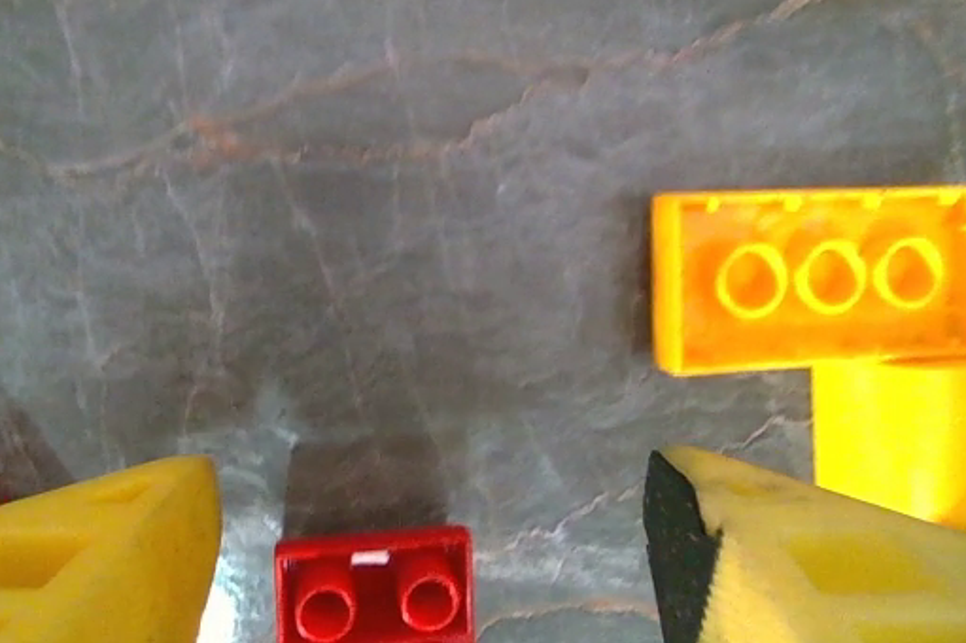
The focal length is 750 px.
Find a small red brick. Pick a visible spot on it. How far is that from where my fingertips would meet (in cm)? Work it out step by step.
Where the fingertips would meet: pixel (427, 488), depth ≈ 9.4 cm
Small red brick: pixel (379, 600), depth ≈ 11.6 cm
Forward = object depth - fingertip depth = 11.6 - 9.4 = 2.2 cm
Right of the fingertips ≈ -0.7 cm
Down from the fingertips ≈ 2.6 cm
Straight-line distance = sqrt(forward^2 + right^2 + down^2) = sqrt(2.2^2 + (-0.7)^2 + 2.6^2) = 3.5 cm
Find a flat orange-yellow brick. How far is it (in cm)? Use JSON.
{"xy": [821, 275], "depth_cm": 13.5}
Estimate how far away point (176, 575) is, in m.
0.082
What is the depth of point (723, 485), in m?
0.079
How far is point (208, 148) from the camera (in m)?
0.130
